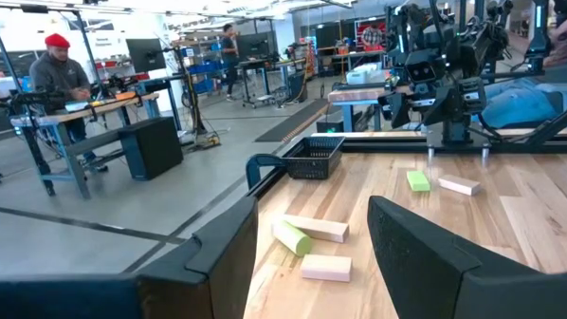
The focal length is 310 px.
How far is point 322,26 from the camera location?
466.6cm

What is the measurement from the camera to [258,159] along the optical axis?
698 millimetres

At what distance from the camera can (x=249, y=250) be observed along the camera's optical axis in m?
0.09

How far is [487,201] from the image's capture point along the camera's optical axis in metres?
0.47

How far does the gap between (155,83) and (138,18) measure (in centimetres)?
142.4

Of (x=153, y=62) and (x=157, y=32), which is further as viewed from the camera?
(x=157, y=32)

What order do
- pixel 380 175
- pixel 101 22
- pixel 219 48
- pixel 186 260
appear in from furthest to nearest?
1. pixel 219 48
2. pixel 101 22
3. pixel 380 175
4. pixel 186 260

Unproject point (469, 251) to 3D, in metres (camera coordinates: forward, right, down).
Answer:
(0.066, 0.041, 0.020)

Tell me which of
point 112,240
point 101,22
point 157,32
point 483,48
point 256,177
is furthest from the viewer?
point 157,32

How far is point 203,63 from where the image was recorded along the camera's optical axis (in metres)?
4.82

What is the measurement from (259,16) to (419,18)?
4726mm

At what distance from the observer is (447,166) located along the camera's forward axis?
61.1 cm

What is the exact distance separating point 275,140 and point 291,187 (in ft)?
10.66

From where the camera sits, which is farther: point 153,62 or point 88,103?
point 153,62

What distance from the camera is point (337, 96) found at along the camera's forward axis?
174.6cm

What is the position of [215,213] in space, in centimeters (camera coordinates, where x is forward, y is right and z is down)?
(234.6, -51.3, 40.7)

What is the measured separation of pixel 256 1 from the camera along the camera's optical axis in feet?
15.42

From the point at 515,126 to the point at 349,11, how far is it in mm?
4499

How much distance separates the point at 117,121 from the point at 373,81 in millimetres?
3207

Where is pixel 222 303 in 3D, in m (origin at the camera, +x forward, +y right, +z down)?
(0.065, -0.013, 0.030)

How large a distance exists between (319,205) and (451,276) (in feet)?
1.56

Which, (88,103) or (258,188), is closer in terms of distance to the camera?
(258,188)

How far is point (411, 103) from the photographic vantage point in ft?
1.87
